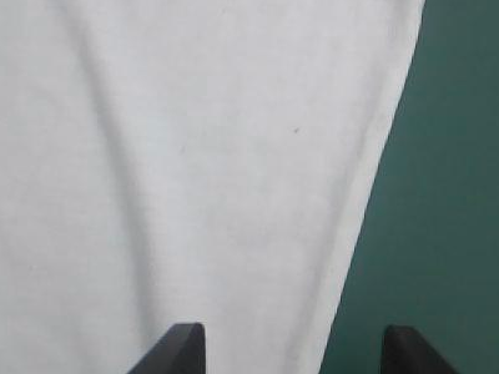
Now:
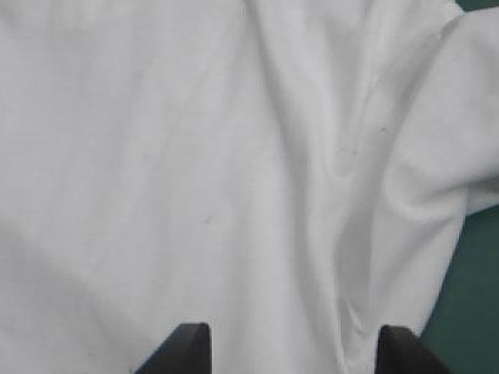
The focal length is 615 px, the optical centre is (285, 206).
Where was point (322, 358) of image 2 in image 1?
hidden
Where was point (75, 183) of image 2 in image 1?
out of view
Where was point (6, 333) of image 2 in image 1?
out of view
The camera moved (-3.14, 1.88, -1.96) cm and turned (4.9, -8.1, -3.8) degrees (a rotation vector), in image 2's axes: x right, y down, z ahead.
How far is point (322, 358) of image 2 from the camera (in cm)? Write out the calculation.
Match in image 1: hidden, so can't triangulate
Estimated depth ~ 27.8 cm
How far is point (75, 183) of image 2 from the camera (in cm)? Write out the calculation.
Match in image 1: out of view, so can't triangulate
Estimated depth ~ 33.5 cm
